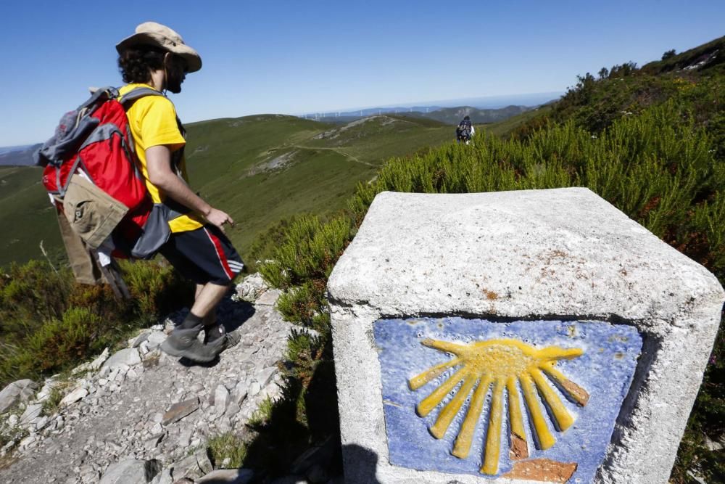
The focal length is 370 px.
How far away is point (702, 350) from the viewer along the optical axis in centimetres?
134

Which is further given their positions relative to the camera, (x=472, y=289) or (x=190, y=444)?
(x=190, y=444)

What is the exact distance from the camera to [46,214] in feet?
207

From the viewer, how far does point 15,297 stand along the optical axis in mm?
4406

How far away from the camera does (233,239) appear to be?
26.5 m

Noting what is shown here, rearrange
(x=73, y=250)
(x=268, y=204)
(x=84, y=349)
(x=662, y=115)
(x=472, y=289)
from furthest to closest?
(x=268, y=204) > (x=662, y=115) > (x=84, y=349) > (x=73, y=250) > (x=472, y=289)

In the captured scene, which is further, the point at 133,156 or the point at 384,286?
the point at 133,156

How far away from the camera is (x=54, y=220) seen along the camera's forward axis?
204 feet

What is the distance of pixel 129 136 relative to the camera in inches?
93.2

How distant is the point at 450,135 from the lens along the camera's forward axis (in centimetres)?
4200

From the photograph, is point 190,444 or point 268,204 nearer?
point 190,444

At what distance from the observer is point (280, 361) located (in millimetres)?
3086

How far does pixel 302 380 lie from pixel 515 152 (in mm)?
3199

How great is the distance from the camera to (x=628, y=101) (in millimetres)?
7586

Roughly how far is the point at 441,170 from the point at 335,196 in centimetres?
2084

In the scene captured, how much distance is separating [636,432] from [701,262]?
140 cm

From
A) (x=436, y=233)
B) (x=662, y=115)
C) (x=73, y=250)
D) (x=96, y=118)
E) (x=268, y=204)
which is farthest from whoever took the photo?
(x=268, y=204)

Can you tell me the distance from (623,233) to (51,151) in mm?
3099

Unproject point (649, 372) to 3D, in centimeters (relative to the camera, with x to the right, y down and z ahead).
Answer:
(111, 51, 142)

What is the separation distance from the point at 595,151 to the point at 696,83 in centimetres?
913

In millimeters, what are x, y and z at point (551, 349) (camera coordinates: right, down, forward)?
(744, 423, 1441)

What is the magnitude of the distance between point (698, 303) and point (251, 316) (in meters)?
3.61

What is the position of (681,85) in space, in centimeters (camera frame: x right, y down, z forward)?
(778, -381, 891)
